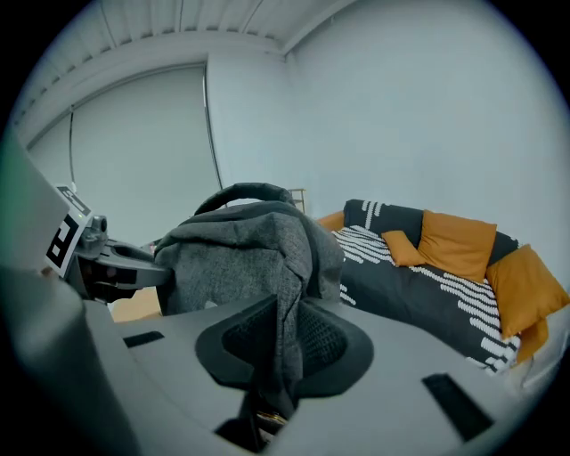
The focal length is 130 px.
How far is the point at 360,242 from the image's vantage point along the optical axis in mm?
1170

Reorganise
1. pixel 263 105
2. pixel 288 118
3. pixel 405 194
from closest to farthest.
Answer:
pixel 405 194
pixel 263 105
pixel 288 118

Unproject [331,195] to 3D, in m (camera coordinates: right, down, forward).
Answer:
(0.630, -0.455, 1.775)

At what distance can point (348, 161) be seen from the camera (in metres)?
1.41

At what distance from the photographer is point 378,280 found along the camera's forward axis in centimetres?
75.5

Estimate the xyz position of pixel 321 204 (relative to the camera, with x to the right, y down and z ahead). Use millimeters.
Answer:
(538, -361, 1962)

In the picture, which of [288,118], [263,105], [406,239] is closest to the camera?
[406,239]

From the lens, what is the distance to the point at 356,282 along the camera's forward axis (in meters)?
0.81

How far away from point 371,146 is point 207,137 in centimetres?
192.0

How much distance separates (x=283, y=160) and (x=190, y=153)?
4.093 ft

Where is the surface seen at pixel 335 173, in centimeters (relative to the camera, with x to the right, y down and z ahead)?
(63.8, -71.6, 161.8)

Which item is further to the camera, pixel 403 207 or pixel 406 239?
pixel 403 207

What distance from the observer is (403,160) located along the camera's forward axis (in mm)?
931

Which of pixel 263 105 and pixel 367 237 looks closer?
pixel 367 237

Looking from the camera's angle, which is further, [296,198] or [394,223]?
[296,198]

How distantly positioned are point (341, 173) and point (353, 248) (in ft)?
3.19

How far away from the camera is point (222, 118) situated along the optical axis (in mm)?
1246

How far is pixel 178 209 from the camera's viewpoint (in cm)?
143.8

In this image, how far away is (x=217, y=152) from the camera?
136.4 centimetres

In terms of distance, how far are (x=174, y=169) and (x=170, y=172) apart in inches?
2.13

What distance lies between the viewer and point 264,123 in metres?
1.53

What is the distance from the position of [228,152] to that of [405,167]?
1885 millimetres

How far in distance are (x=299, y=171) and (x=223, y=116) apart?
130.4 cm
